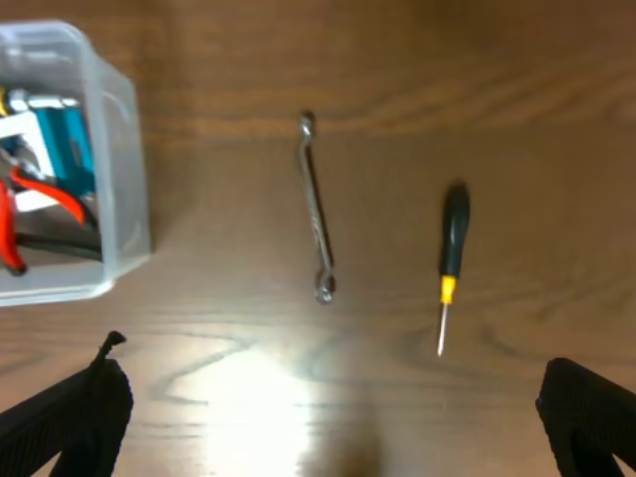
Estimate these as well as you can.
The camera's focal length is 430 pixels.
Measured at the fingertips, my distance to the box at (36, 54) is 33.8 centimeters.
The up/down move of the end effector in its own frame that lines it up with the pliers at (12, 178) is 2.9 centimeters down.
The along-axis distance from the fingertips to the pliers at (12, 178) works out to 26.0 centimeters.
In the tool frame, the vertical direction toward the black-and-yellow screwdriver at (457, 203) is down.
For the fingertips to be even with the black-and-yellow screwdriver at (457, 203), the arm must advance 28.2 centimeters.
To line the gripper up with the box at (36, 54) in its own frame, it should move 21.2 centimeters left and 6.3 centimeters up.
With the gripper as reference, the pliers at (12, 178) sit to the left.
